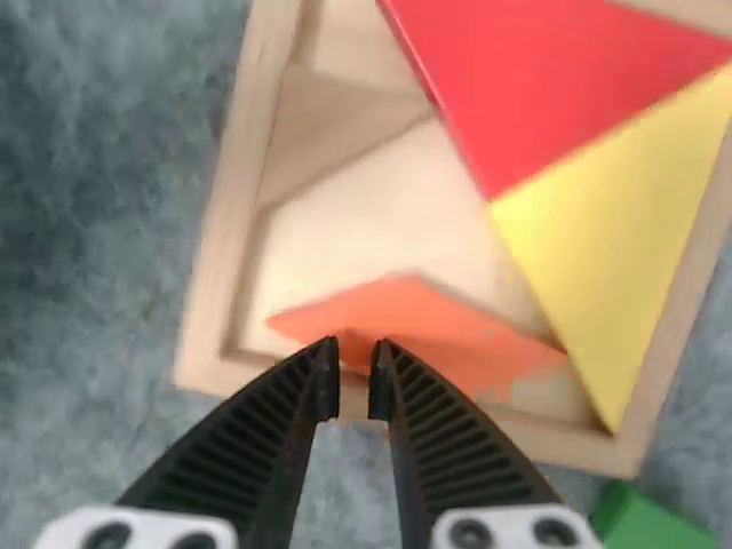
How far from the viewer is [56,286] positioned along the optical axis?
0.12 meters

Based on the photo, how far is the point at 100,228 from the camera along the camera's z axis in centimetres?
12.4

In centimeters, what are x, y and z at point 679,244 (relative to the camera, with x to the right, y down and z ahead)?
(7.6, -0.6, 12.4)

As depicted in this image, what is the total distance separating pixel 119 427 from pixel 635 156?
0.461ft

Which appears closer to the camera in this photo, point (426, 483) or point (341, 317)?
point (426, 483)

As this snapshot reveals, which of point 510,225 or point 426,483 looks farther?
point 510,225

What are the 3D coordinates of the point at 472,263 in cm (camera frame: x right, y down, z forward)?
(2.8, -0.1, 12.9)

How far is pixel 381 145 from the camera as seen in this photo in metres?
0.12

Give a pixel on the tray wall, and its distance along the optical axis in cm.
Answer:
(224, 229), 12.3 cm

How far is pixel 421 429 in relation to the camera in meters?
0.10

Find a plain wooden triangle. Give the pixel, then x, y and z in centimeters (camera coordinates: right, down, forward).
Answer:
[331,138], at (-0.7, -3.0, 12.2)

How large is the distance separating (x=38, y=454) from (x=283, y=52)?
0.12 meters

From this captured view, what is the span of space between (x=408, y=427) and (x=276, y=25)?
8.9 cm

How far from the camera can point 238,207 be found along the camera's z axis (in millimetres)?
122

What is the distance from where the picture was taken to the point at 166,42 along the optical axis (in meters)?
0.12

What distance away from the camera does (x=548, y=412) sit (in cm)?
13.4

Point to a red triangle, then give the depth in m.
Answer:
[549,69], 0.118 m

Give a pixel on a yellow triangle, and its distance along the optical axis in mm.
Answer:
[619, 252], 124 mm

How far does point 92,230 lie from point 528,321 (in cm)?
10.9

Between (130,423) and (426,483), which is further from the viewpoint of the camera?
(130,423)

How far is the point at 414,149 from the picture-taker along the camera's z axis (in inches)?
4.90
